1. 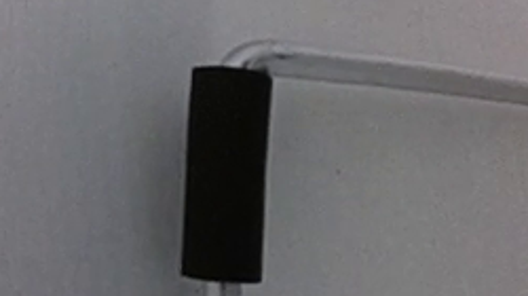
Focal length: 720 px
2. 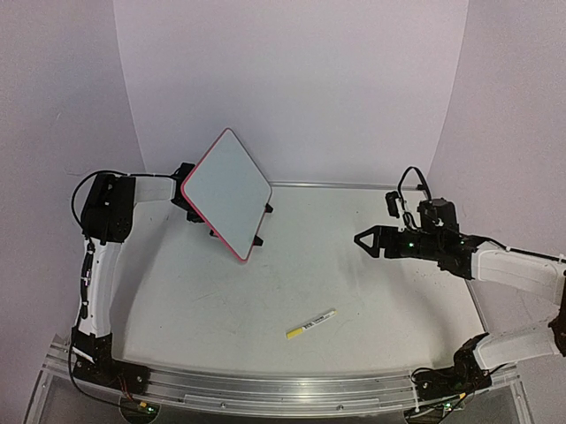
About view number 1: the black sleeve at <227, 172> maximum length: 0.027 meters
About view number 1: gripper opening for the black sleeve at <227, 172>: 0.010 meters
